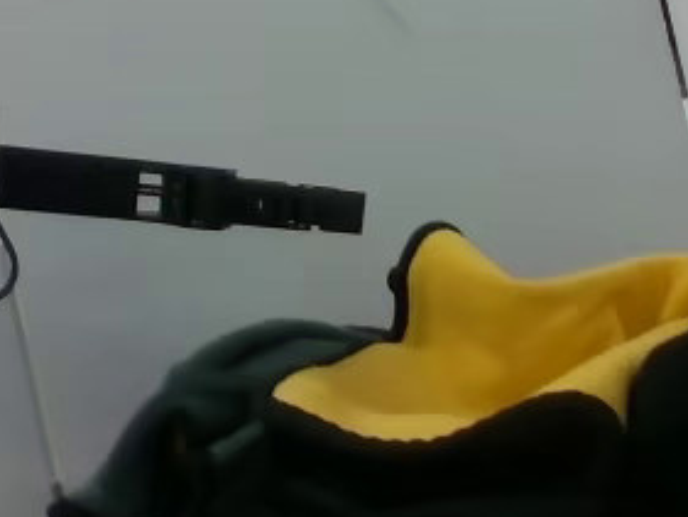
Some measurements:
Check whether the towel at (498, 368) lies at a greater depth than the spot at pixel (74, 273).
no

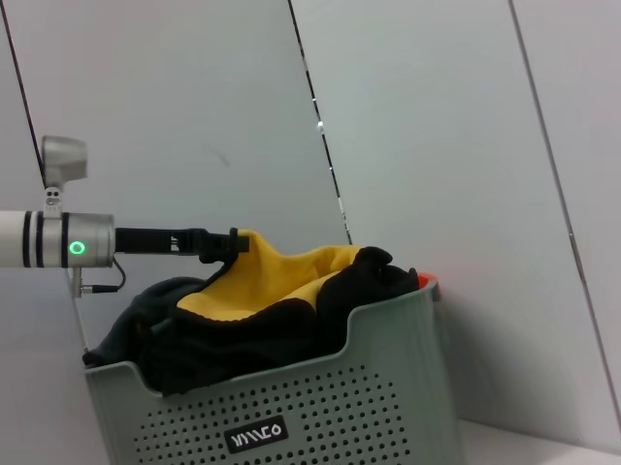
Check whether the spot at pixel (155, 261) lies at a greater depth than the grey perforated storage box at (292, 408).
yes

